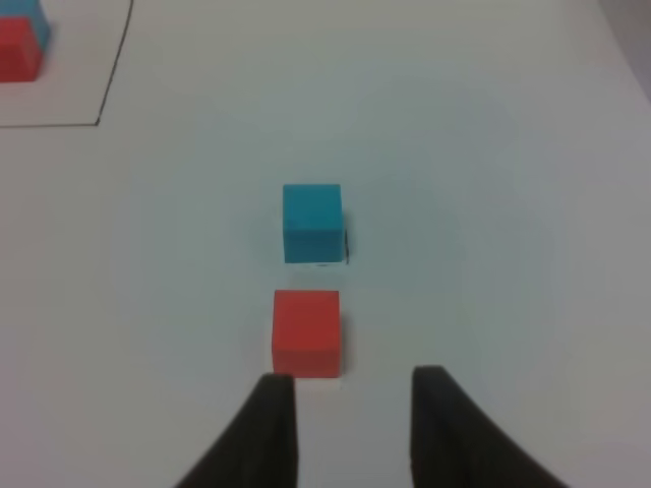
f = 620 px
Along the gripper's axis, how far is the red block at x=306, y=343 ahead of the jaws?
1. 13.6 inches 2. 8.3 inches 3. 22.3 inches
2
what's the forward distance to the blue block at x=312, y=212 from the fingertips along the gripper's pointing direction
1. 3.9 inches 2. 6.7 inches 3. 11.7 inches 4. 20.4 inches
3
